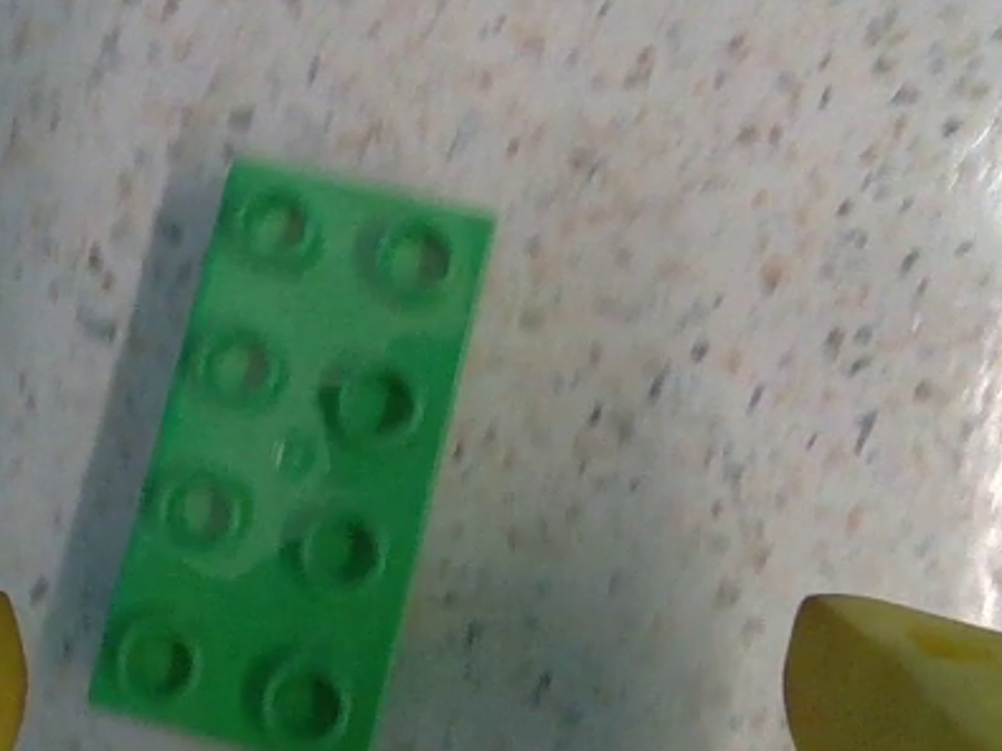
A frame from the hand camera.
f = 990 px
Before I do anything, I need to know how wide the small green plastic brick is. Give it in meters. Leave out the unit.
0.031
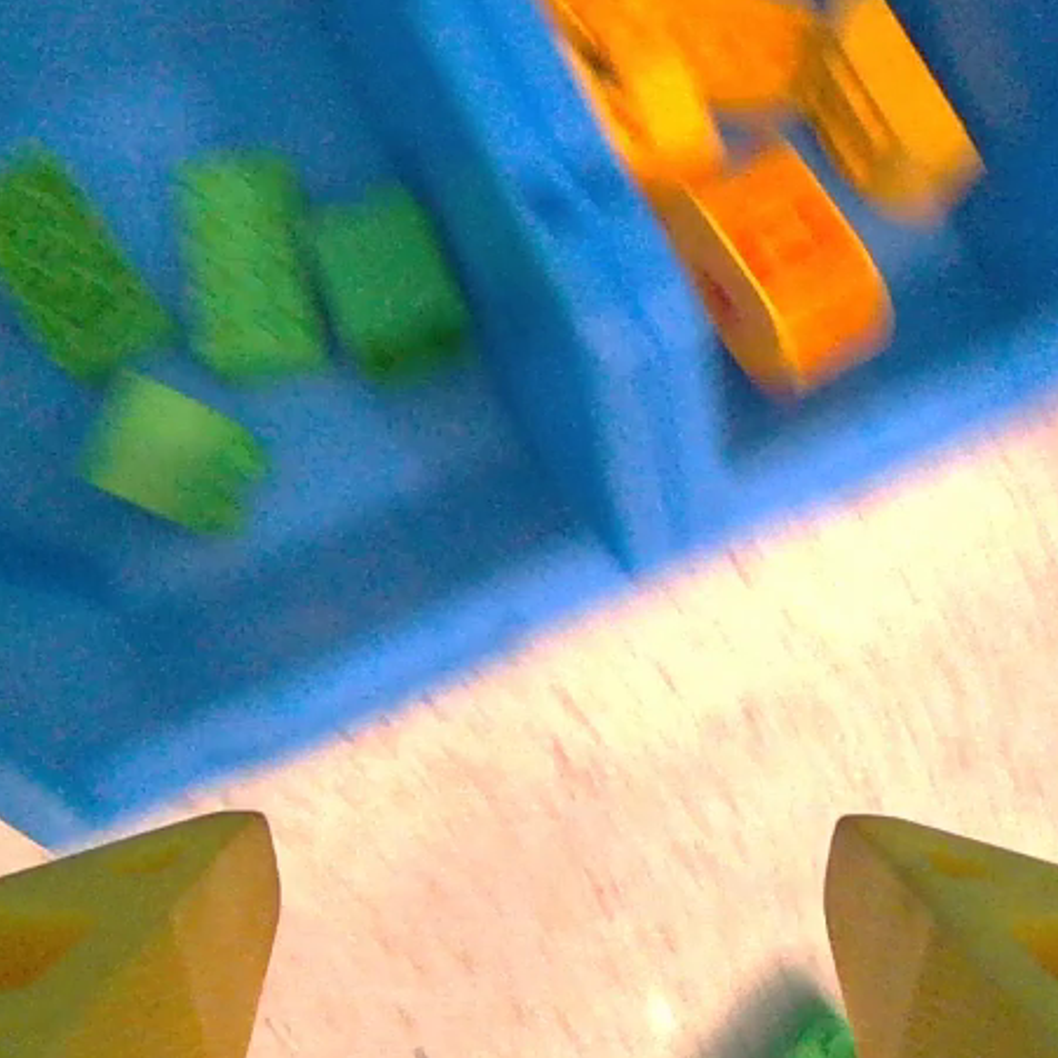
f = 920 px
Before I do anything, I need to know how wide the green lego at (397, 308) is. Give it in meters. Leave out the unit.
0.034
